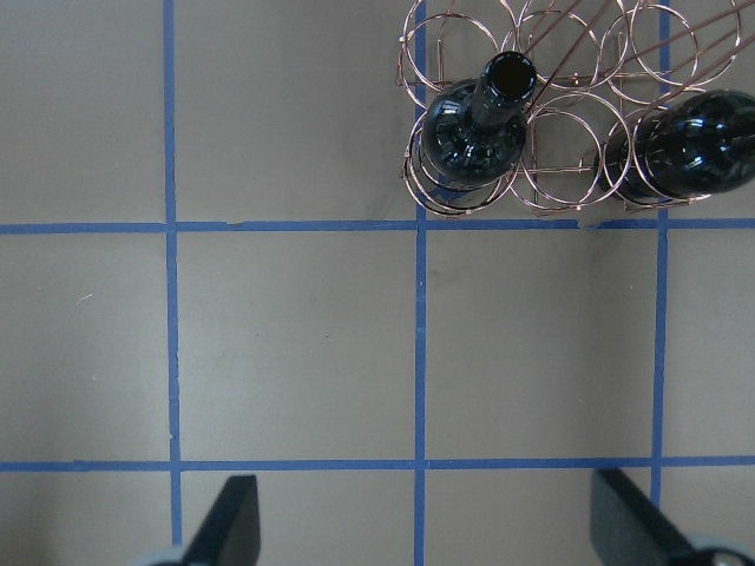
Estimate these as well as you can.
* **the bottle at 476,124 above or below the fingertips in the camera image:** above
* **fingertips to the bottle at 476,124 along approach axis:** 19.2 centimeters
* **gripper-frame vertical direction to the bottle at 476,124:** up
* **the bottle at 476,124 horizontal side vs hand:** right
